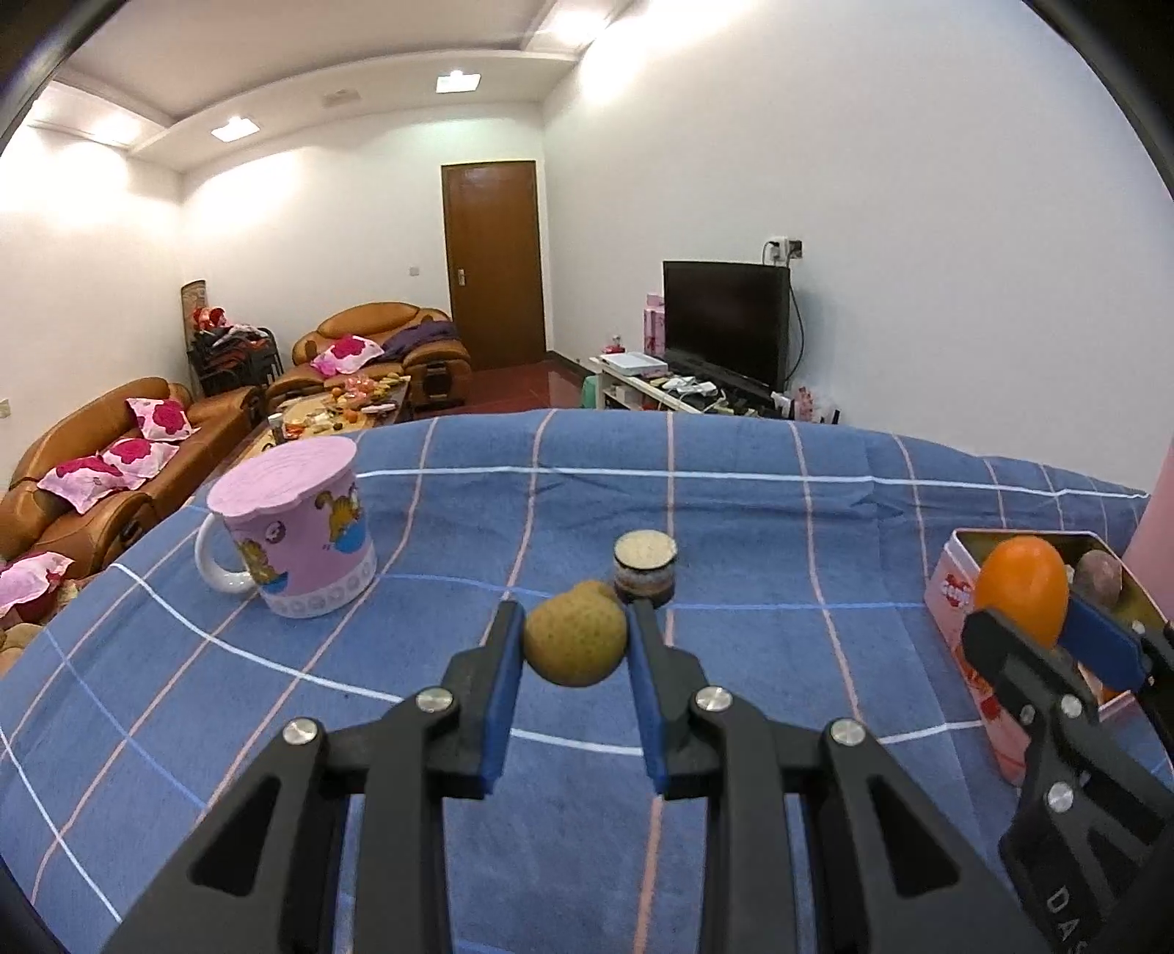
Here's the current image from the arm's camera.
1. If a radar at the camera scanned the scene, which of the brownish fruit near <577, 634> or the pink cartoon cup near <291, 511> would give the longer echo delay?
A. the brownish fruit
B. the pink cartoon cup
B
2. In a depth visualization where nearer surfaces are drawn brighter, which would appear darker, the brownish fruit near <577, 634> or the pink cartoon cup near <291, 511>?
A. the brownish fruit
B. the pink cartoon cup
B
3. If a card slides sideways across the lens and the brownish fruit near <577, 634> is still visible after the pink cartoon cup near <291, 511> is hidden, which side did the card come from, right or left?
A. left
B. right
A
